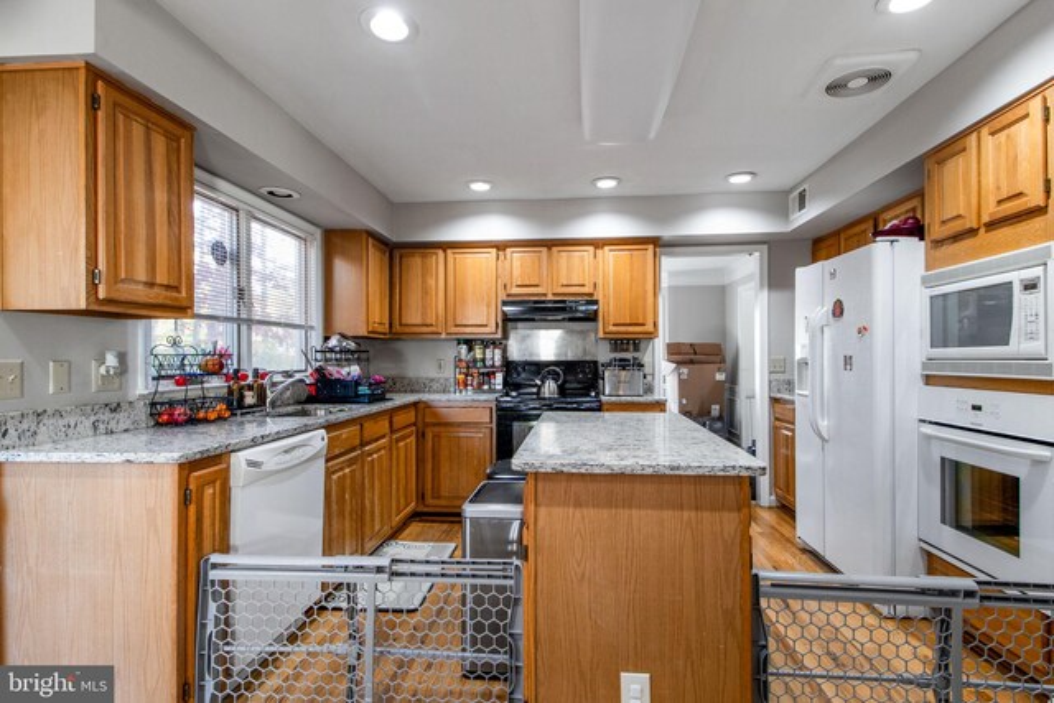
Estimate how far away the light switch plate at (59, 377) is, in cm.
174.4
